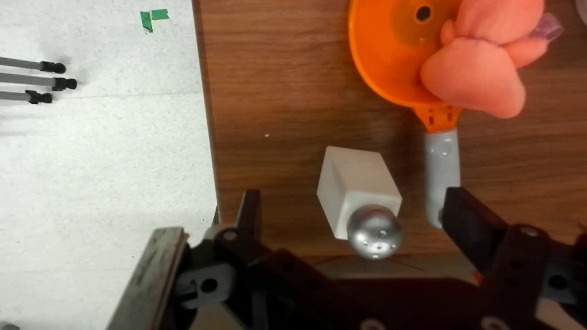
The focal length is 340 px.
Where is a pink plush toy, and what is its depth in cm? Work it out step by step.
Pixel: (496, 39)
Endpoints: (443, 24), (523, 65)
Span in the image = sqrt((523 - 443)^2 + (65 - 24)^2) = 90 px
Actual span ≈ 4.3 cm
Depth = focal length * actual span / span in the image = 340 * 4.3 / 90 = 16.2 cm
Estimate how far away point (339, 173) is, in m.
0.18
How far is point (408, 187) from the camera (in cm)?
23.2
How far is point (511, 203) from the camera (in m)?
0.24
